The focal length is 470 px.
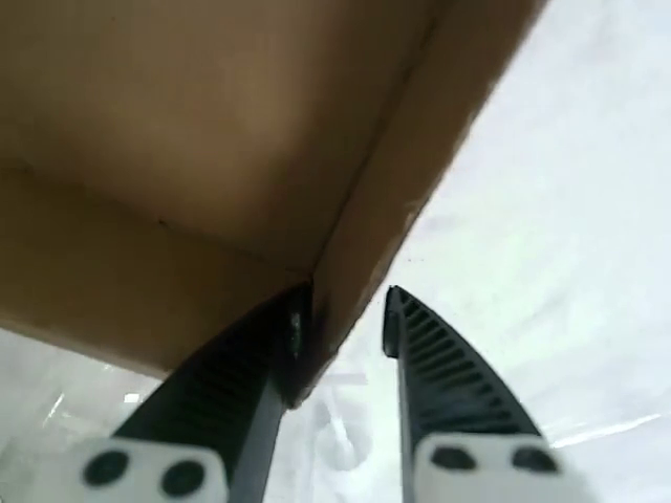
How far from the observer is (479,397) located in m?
0.091

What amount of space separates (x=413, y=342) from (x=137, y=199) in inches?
3.72

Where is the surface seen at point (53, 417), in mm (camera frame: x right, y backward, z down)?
(-121, -208, 75)

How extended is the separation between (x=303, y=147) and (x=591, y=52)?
0.076 meters

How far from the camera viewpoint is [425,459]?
0.076 m

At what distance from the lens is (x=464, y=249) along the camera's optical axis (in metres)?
0.147

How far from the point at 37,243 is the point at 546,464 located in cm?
12.8

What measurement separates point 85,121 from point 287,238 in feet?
0.220

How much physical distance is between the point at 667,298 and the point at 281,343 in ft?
0.404

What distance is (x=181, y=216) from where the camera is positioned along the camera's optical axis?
14.9 centimetres

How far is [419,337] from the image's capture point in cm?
11.0

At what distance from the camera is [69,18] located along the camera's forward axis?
0.405 ft

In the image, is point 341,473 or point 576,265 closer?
point 576,265

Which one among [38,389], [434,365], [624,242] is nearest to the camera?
[434,365]

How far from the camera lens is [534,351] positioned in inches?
6.51

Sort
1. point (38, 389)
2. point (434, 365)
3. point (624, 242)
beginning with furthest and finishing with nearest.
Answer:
point (38, 389) → point (624, 242) → point (434, 365)

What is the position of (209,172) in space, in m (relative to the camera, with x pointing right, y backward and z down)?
(-0.036, -0.142, -0.022)

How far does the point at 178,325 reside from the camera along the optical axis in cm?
12.5

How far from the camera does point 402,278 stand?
15.5cm

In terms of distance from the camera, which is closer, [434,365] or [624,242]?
[434,365]

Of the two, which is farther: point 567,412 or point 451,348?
point 567,412

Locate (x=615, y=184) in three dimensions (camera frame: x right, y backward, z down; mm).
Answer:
(79, -133, -17)

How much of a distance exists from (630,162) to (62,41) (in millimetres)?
156
